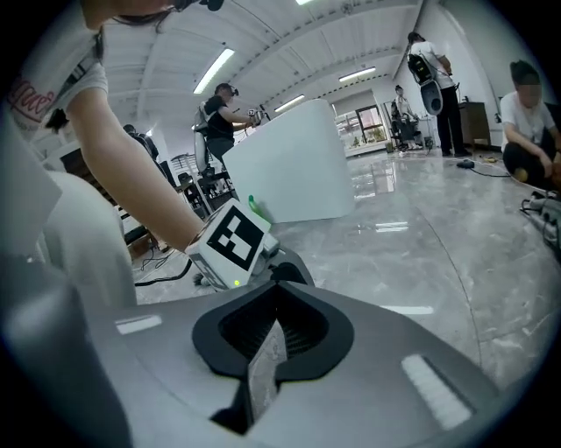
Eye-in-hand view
Which object lies further away from the lens, pixel (x=348, y=157) or pixel (x=312, y=227)?
(A) pixel (x=348, y=157) (B) pixel (x=312, y=227)

(A)

Which object lies further away from the lens, pixel (x=394, y=188) or pixel (x=302, y=152)?
(A) pixel (x=302, y=152) (B) pixel (x=394, y=188)

(B)

what depth is pixel (x=372, y=282) at
(A) 129.9 cm (B) 282.3 cm (C) 59.7 cm (D) 27.5 cm

(D)

What's the range from the camera to pixel (x=388, y=272)?
(A) 27.4 cm (B) 12.6 cm (C) 59.9 cm

(A)

Estimate the distance from the camera to pixel (x=390, y=277).
(A) 6.1 cm (B) 25.9 cm (C) 12.6 cm

(B)

distance from pixel (x=302, y=152) to pixel (x=312, y=227)?
(A) 75.2 cm (B) 16.6 cm (C) 35.3 cm

(C)

